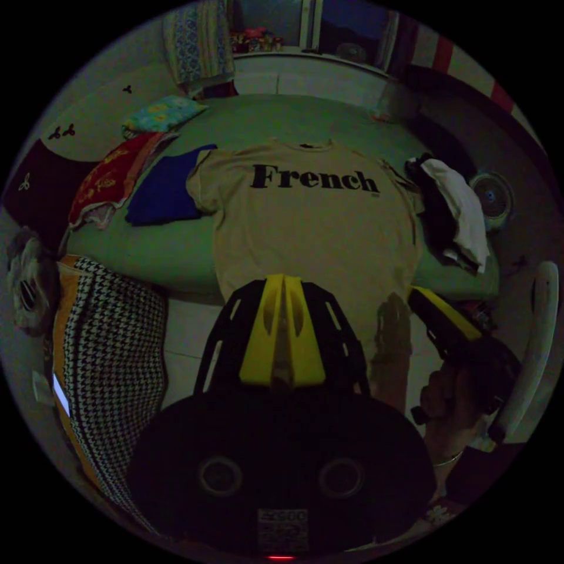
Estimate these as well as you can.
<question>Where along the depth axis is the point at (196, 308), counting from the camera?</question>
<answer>Approximately 89 cm</answer>
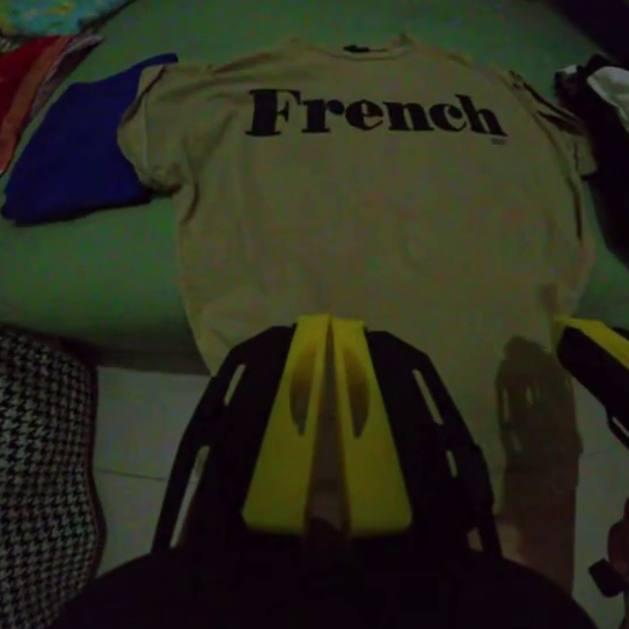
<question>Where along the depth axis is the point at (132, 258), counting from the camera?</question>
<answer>Approximately 43 cm</answer>
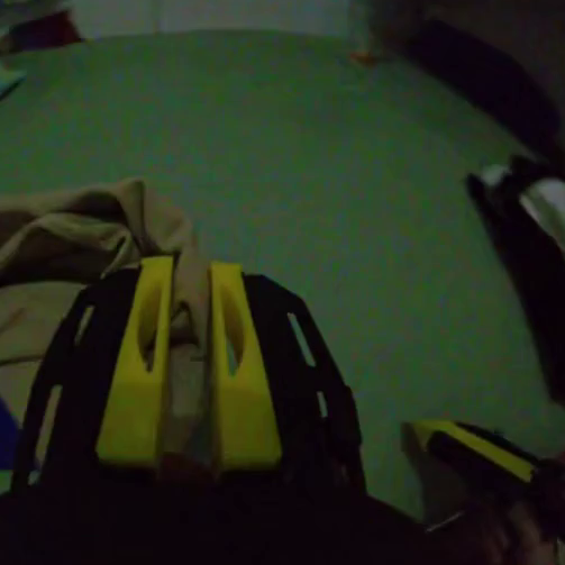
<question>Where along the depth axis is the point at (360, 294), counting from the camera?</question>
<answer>Approximately 47 cm</answer>
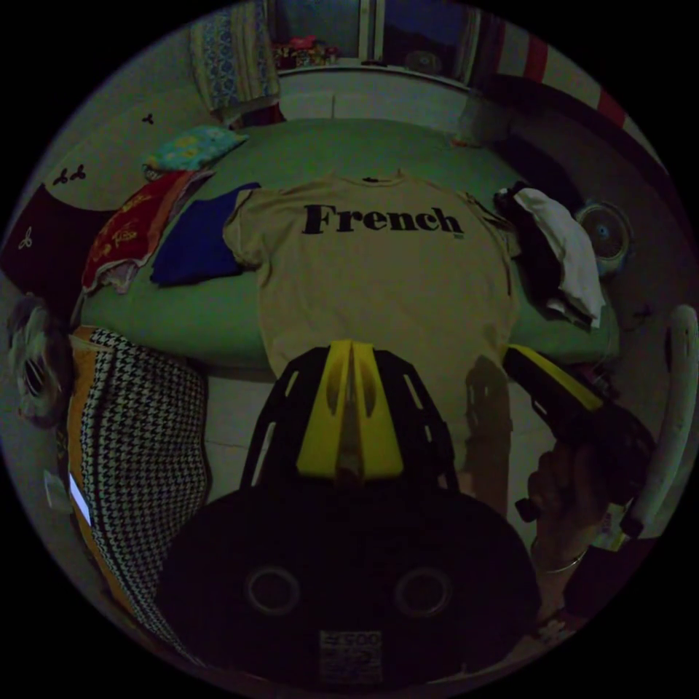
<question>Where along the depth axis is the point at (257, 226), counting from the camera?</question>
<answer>Approximately 43 cm</answer>
